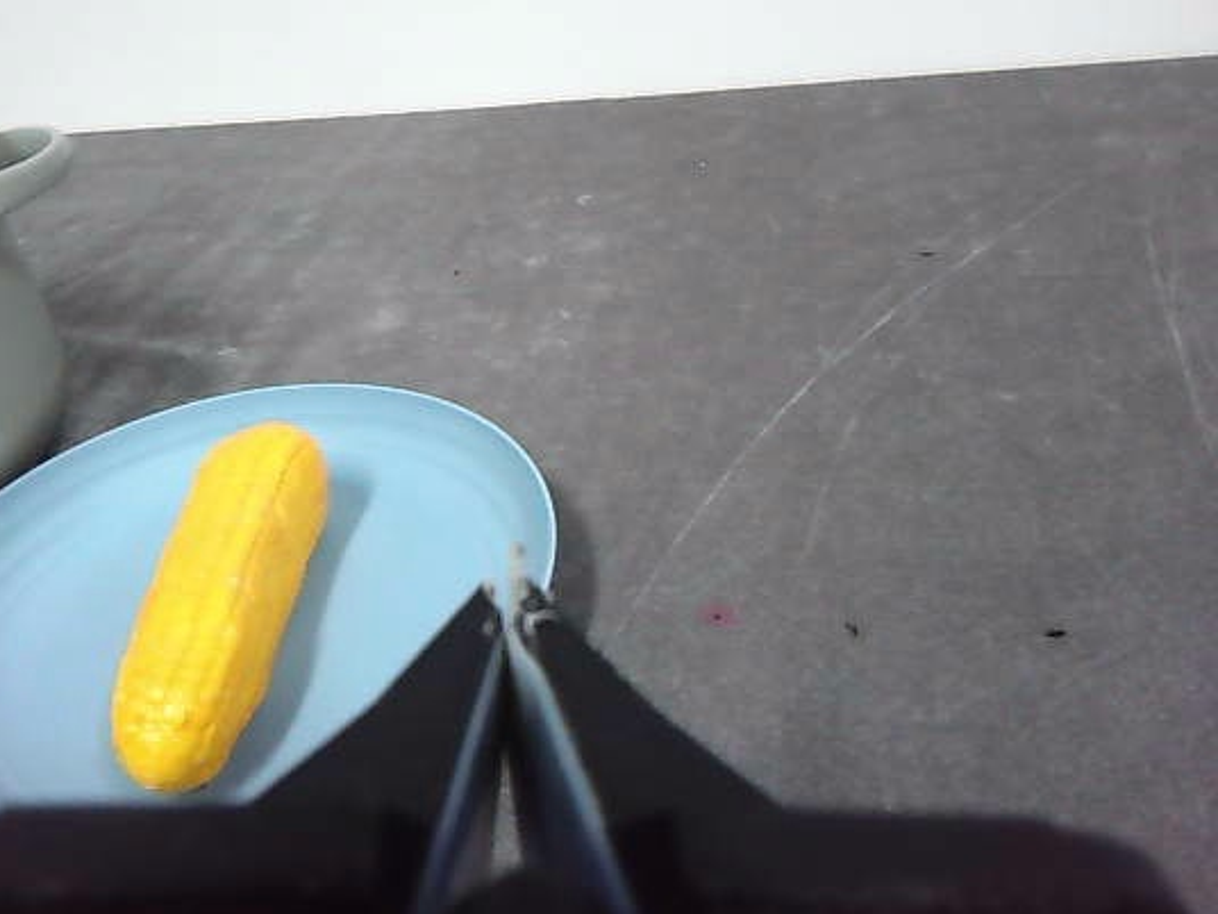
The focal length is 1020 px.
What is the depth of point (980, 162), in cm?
56.4
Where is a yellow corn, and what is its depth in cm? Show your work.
Pixel: (196, 669)
Endpoints: (154, 583), (282, 629)
Size in pixels = √((282 - 154)² + (629 - 583)²) = 136 px
Real size ≈ 3.7 cm
Distance from the camera = focal length · real size / size in pixels = 1020 · 3.7 / 136 = 27.8 cm
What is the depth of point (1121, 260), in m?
0.45
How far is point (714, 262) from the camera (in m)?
0.50
